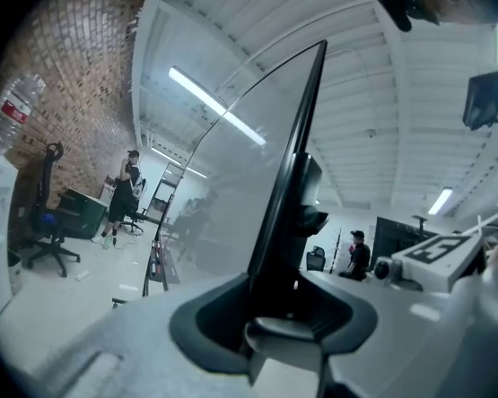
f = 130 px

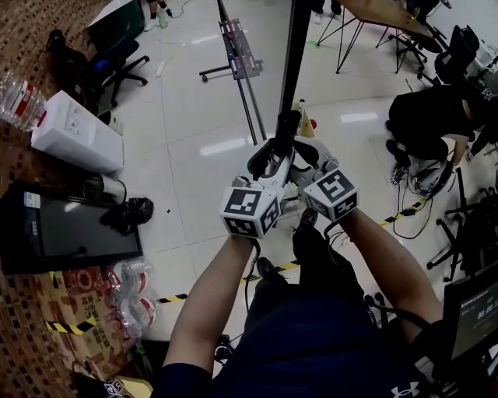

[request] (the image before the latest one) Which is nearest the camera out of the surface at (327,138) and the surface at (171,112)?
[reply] The surface at (327,138)
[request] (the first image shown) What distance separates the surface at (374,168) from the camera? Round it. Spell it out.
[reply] Six feet
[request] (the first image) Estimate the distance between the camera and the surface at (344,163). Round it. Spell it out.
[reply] Seven feet
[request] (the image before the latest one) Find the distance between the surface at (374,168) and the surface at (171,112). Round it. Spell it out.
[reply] Thirteen feet
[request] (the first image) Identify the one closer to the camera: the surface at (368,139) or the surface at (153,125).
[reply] The surface at (368,139)
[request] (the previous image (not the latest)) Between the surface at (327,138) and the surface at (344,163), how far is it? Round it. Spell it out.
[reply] Two feet
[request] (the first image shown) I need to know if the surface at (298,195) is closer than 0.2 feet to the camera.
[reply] No
